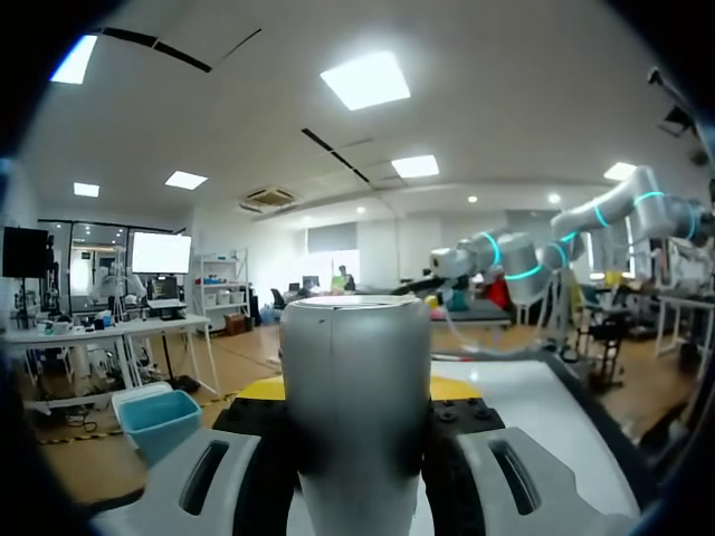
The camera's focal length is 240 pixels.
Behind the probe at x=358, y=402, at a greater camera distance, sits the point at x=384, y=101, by 5.3 feet.
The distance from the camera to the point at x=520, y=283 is 1.6 feet.
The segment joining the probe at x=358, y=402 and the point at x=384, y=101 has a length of 7.5 feet.
